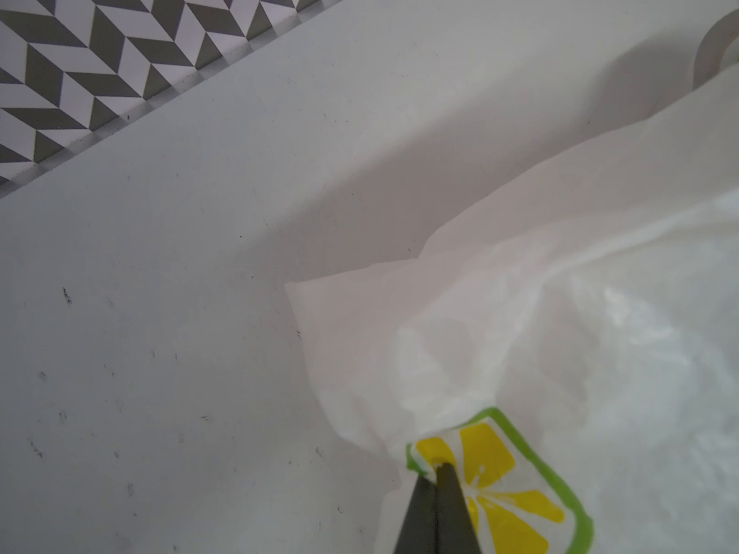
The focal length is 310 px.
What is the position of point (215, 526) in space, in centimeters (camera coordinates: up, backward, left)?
(-13.6, -19.1, 8.8)

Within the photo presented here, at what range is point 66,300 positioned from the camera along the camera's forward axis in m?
0.256

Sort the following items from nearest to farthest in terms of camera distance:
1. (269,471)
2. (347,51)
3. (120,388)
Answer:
(269,471) < (120,388) < (347,51)

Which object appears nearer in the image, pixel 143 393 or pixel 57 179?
pixel 143 393

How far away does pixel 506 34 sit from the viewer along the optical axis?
0.245 metres

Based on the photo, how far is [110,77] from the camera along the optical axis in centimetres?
28.5

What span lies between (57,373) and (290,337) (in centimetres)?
16.0

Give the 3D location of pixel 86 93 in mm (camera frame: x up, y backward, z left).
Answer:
(132, -286, 215)

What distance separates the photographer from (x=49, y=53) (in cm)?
26.2

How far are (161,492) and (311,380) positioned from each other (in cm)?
10.7

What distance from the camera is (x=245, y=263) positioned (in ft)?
0.772

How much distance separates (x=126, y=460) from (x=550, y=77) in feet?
1.249

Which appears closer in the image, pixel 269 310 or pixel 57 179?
pixel 269 310

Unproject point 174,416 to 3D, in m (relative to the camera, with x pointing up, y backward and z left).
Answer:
(-0.084, -0.214, 0.121)

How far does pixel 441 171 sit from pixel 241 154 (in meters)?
0.157

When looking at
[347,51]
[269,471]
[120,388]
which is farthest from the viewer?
[347,51]

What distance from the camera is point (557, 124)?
0.701 feet

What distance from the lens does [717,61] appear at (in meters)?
0.151

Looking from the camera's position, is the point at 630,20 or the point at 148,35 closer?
the point at 630,20

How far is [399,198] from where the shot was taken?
22.4 cm

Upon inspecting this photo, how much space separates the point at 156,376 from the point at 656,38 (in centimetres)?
42.6

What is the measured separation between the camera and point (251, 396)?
207 millimetres

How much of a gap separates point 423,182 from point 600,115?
0.136 metres
